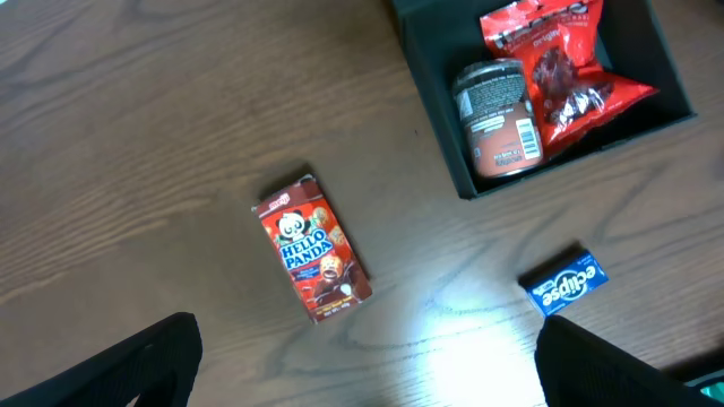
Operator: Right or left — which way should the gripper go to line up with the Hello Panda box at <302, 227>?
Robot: left
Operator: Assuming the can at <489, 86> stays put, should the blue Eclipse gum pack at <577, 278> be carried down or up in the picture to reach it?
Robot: up
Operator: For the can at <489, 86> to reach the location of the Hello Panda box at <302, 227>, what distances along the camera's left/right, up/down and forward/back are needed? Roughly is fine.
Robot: left 18 cm, down 13 cm, forward 5 cm
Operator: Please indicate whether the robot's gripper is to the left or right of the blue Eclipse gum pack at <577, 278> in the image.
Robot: left
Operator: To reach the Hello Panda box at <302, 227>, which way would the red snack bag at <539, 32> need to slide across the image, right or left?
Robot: left
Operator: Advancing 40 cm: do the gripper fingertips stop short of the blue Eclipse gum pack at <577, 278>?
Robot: nope
